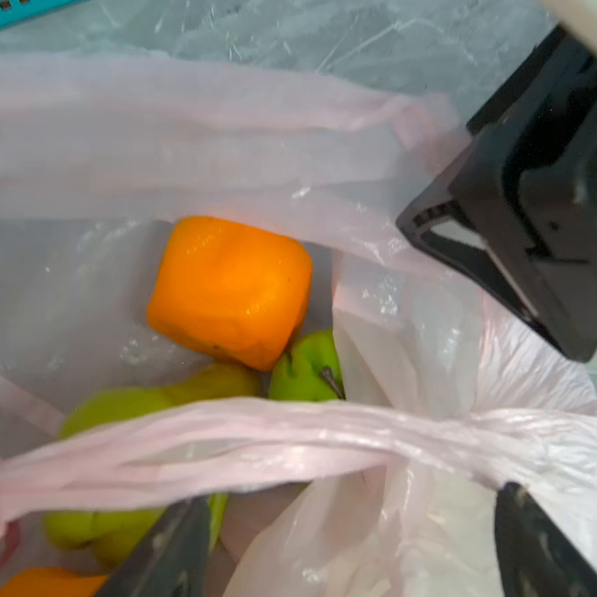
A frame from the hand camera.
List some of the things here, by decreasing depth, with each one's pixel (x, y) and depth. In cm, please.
1. green pear: [310, 371]; 18.8 cm
2. orange block-shaped fruit: [226, 289]; 18.2 cm

